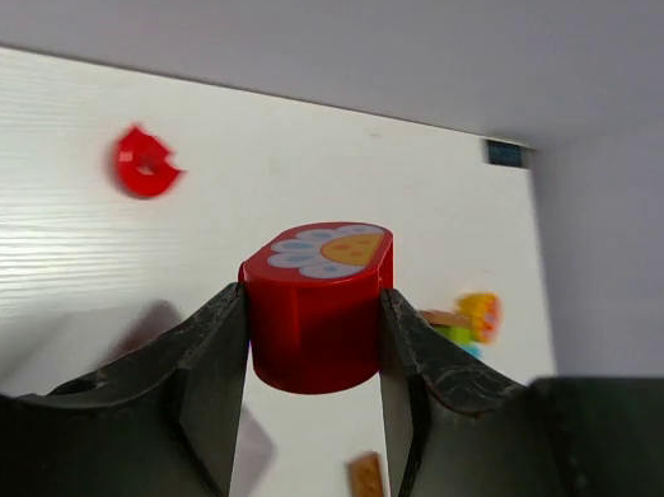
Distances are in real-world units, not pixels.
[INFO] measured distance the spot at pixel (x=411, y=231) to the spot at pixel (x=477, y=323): 4.9 in
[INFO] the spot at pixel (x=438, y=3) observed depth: 12.3 in
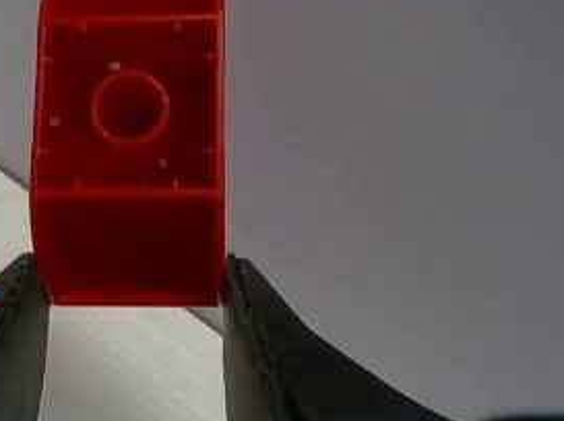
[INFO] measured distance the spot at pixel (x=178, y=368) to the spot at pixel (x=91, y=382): 1.2 in
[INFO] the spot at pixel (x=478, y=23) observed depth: 6.9 in
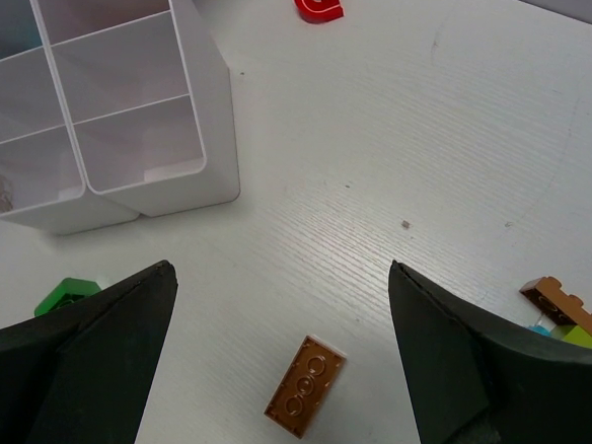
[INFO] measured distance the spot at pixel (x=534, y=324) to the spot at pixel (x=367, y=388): 4.9 in
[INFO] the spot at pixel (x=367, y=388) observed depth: 11.1 in
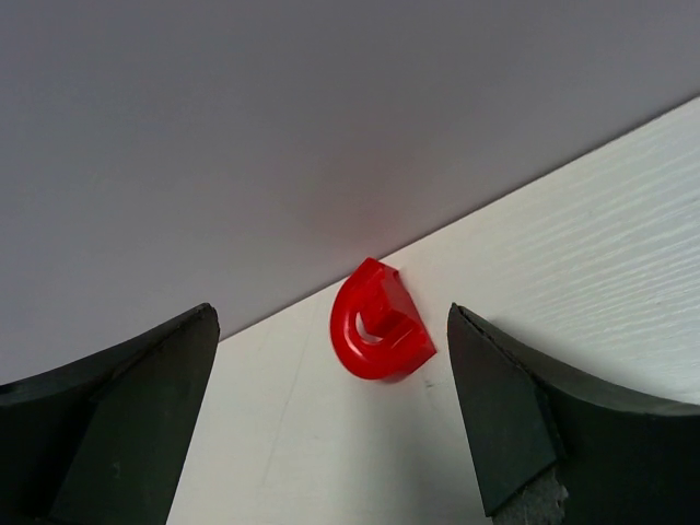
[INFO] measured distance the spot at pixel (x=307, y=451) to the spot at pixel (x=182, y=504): 5.8 in
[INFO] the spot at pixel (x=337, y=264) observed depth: 8.8 in
